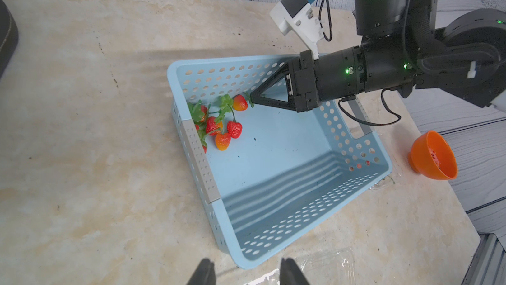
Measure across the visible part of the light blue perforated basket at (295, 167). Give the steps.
Real size ≈ 21.6 cm
Opposite edges: (208, 59), (319, 222)
Apparent size = √((319 − 208)² + (222 − 59)²) = 197 px
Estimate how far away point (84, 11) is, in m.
0.283
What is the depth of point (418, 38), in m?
0.198
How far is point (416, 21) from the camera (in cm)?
19.6
